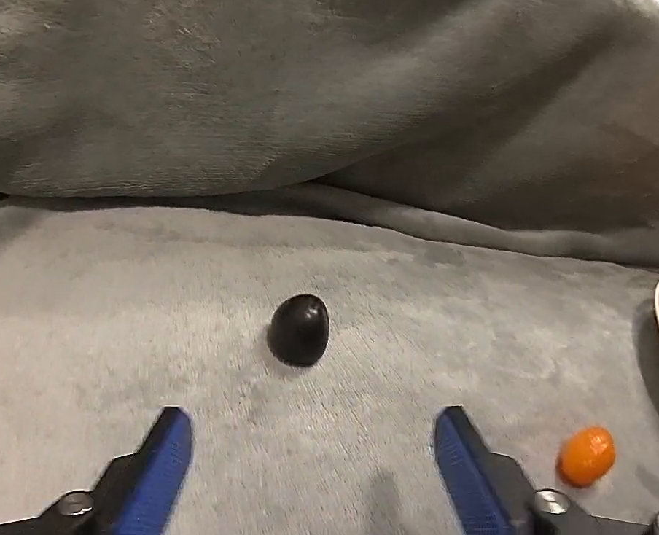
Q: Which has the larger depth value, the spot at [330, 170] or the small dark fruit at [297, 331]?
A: the spot at [330, 170]
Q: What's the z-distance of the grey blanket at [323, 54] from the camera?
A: around 18.8 cm
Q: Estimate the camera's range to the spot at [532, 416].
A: around 18.2 cm
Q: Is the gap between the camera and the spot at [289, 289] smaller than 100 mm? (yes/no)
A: no
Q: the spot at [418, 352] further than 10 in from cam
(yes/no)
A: no
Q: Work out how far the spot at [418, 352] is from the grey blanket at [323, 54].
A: around 14.1 cm
